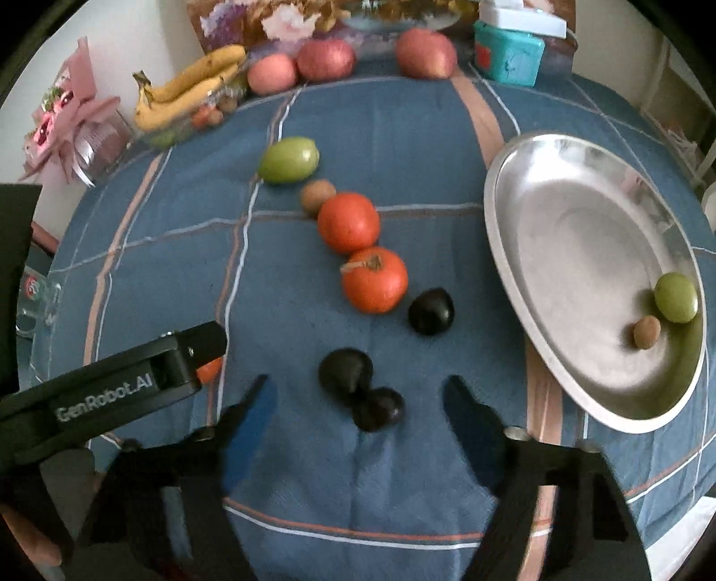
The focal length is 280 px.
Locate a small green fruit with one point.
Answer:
(676, 297)

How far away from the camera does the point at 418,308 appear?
0.138m

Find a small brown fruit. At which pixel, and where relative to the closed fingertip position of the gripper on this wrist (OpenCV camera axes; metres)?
(317,195), offset (-0.028, -0.113, 0.046)

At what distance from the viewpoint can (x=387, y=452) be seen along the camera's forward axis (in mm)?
131

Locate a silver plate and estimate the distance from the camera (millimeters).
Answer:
[582,250], 147 millimeters

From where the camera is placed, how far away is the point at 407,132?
0.202 meters

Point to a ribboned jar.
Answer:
[94,143]

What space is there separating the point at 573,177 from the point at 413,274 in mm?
178

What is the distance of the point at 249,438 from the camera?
0.082 metres

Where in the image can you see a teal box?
[508, 54]

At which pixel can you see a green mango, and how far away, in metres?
(289, 160), 0.182 metres

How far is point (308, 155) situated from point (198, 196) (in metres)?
0.128

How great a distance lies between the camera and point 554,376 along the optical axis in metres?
0.100

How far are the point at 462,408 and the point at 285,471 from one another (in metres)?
0.109

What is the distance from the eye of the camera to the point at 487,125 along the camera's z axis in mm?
189

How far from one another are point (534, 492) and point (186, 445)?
99mm

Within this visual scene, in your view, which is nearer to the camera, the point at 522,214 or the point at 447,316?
the point at 447,316

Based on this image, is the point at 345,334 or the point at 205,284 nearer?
the point at 345,334

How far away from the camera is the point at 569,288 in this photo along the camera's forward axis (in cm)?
14.1

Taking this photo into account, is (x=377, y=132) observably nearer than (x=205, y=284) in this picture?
No

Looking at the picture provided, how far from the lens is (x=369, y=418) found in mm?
123

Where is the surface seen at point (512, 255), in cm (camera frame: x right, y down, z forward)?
(9.5, -3.2, 14.7)

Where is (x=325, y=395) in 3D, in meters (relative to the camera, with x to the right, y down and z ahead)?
(-0.017, 0.050, 0.148)
